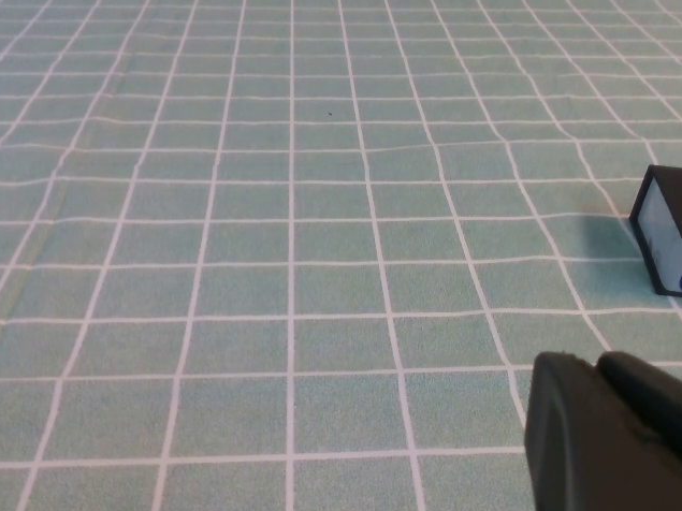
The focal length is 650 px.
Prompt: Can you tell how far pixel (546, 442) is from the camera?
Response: Approx. 103 millimeters.

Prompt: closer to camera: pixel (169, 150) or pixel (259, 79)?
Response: Pixel (169, 150).

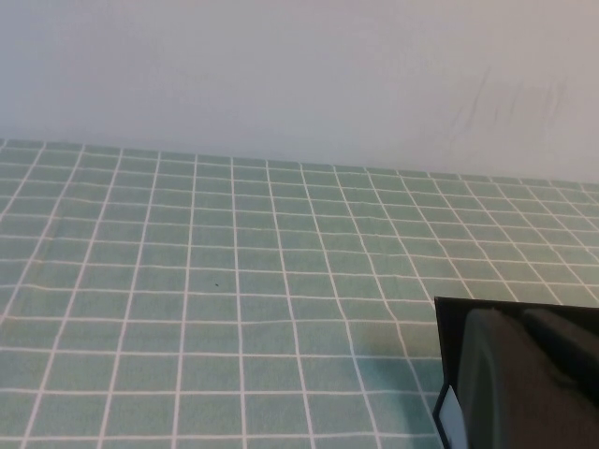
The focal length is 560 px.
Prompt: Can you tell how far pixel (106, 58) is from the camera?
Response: Approx. 693 millimeters.

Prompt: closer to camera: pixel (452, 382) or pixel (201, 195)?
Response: Pixel (452, 382).

